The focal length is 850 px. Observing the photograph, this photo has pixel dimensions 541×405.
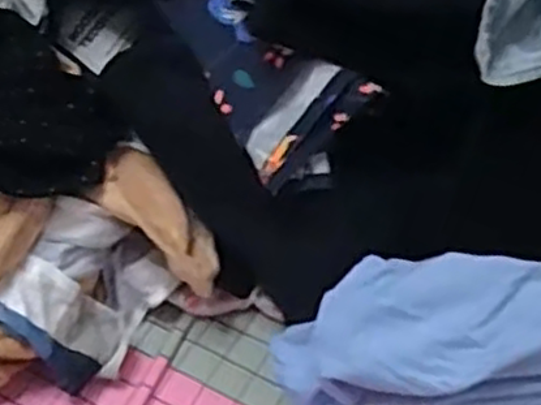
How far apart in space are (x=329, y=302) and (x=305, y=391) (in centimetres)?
7.1

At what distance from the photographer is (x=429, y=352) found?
23.53 inches

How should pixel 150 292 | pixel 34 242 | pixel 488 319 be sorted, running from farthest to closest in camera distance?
pixel 150 292, pixel 34 242, pixel 488 319

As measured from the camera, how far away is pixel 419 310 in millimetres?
611

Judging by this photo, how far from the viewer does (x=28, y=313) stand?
0.66 m

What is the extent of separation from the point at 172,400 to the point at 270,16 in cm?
32.6

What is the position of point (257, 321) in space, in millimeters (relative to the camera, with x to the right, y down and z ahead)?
(-13, 107, 775)

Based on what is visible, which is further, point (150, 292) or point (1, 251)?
point (150, 292)

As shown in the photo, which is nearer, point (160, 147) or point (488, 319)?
point (488, 319)

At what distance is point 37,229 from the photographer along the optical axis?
667mm

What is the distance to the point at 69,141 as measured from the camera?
0.66m

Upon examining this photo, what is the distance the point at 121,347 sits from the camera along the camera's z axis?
0.72 metres

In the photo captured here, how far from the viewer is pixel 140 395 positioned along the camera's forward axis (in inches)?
27.92

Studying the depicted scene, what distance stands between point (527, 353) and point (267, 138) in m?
0.23

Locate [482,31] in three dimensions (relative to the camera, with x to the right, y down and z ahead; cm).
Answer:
(13.3, -10.8, 54.0)

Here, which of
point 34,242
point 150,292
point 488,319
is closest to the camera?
point 488,319

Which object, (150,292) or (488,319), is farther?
(150,292)

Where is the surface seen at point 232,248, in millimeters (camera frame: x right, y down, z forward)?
(-35, 41, 765)

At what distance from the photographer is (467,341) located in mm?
595

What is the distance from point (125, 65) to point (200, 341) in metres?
0.25

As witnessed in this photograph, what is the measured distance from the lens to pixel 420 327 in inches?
23.89

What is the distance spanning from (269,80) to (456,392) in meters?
0.26

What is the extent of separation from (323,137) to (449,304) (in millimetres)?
147
